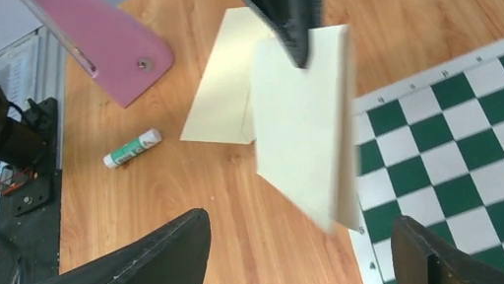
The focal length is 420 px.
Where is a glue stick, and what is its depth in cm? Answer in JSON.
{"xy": [150, 138], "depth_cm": 56.2}
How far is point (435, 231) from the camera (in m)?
0.397
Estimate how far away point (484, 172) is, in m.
0.403
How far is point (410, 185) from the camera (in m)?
0.424
